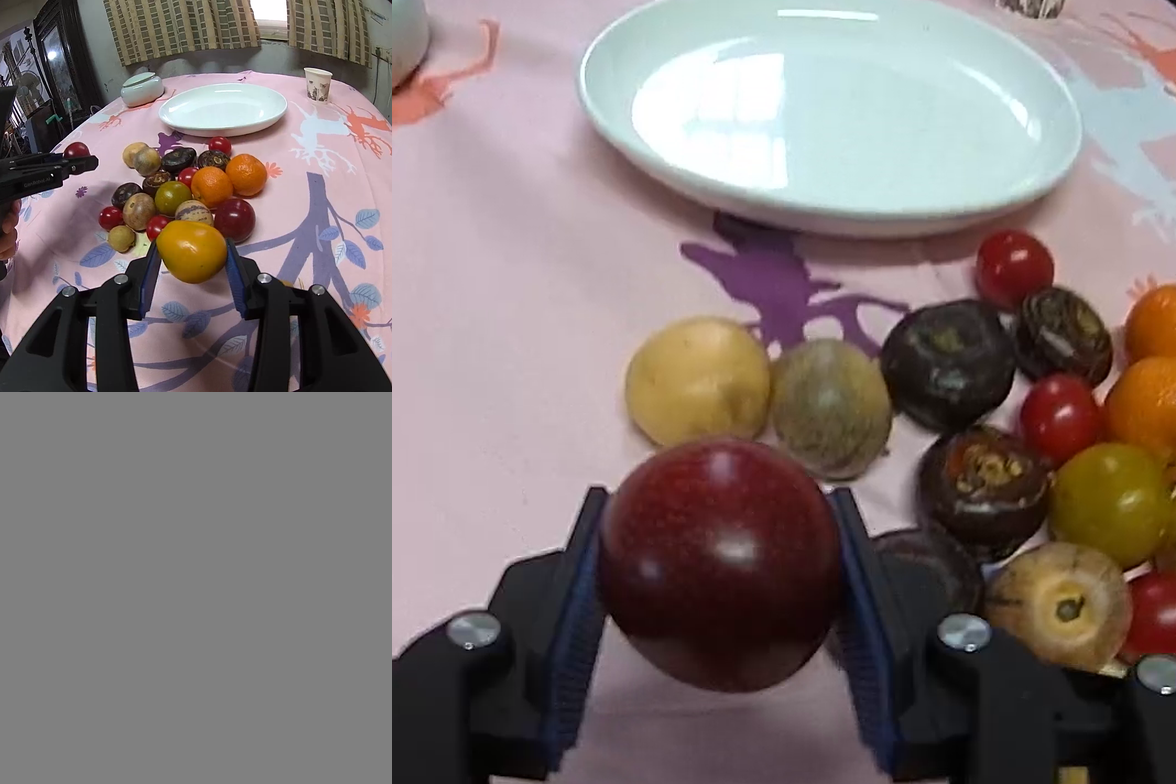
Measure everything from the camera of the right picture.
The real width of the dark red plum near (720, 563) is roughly 4cm.
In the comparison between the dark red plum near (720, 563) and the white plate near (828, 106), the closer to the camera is the dark red plum.
